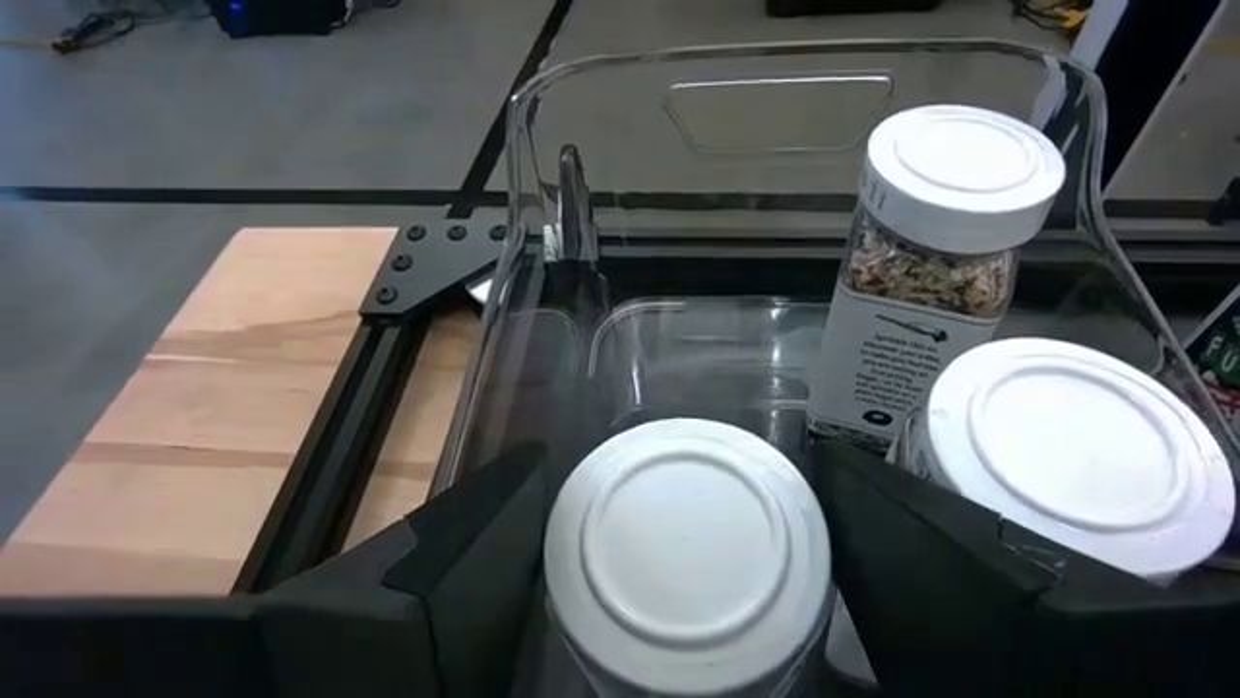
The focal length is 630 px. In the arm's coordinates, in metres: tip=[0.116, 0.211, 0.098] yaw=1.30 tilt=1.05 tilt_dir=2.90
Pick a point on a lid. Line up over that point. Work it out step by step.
Lid: pixel (580, 580)
Going straight down, the gripper lands at: (683, 464)
Gap right in the picture ~ -0.016 m
Gap up in the picture ~ -0.025 m
Picture right, in the arm's axes = (cos(yaw), sin(yaw)) = (cos(1.30), sin(1.30)) = (0.267, 0.964)
Picture up, in the arm's axes = (-sin(yaw), cos(yaw)) = (-0.964, 0.267)
Move = gap right * picture right + gap up * picture up = -0.016 * (0.267, 0.964) + (-0.025) * (-0.964, 0.267) = (0.020, -0.022) m
Goal = tip + move = (0.116, 0.211) + (0.020, -0.022) = (0.136, 0.189) m
Distance to move = sqrt(0.020**2 + (-0.022)**2) = 0.030 m
Lined up to begin with (within 0.02 m)? 0.030 >= 0.02, so no
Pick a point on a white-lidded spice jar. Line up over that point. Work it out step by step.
White-lidded spice jar: pixel (690, 553)
Going straight down, the gripper lands at: (683, 464)
Gap right in the picture ~ -0.001 m
Gap up in the picture ~ -0.022 m
Picture right, in the arm's axes = (cos(yaw), sin(yaw)) = (cos(1.30), sin(1.30)) = (0.267, 0.964)
Picture up, in the arm's axes = (-sin(yaw), cos(yaw)) = (-0.964, 0.267)
Move = gap right * picture right + gap up * picture up = -0.001 * (0.267, 0.964) + (-0.022) * (-0.964, 0.267) = (0.021, -0.007) m
Goal = tip + move = (0.116, 0.211) + (0.021, -0.007) = (0.137, 0.204) m
Distance to move = sqrt(0.021**2 + (-0.007)**2) = 0.022 m
Lined up to begin with (within 0.02 m)? 0.022 >= 0.02, so no
